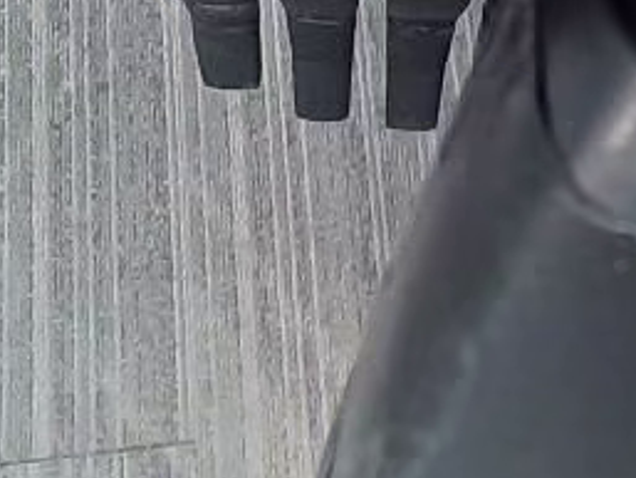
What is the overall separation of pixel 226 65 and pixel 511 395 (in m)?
0.094

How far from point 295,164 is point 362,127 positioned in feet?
0.222

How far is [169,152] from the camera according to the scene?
0.685m

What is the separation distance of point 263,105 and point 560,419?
62.7 centimetres

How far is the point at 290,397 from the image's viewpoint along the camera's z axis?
65.3 cm

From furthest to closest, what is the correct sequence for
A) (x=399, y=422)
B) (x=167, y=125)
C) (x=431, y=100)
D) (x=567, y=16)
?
(x=167, y=125), (x=431, y=100), (x=399, y=422), (x=567, y=16)

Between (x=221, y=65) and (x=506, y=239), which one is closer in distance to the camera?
(x=506, y=239)

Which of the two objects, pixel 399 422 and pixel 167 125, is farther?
pixel 167 125

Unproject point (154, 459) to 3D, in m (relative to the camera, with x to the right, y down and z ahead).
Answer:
(-0.129, 0.175, 0.664)

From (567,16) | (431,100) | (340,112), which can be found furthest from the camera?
(340,112)

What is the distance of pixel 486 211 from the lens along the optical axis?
0.199 ft

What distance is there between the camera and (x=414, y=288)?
0.235ft

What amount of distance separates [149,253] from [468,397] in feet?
2.063

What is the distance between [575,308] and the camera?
60 mm

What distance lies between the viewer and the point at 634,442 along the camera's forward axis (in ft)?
0.231

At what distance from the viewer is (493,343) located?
6.5cm

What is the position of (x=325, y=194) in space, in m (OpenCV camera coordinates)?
(0.007, -0.039, 0.663)

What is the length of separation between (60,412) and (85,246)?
13.5cm

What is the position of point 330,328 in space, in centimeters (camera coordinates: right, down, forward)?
(1.2, 7.3, 65.3)

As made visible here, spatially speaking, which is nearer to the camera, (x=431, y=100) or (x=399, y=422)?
(x=399, y=422)

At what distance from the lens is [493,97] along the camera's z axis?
0.190 ft

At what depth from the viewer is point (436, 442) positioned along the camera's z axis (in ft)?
0.248

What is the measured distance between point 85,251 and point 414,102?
0.586 metres
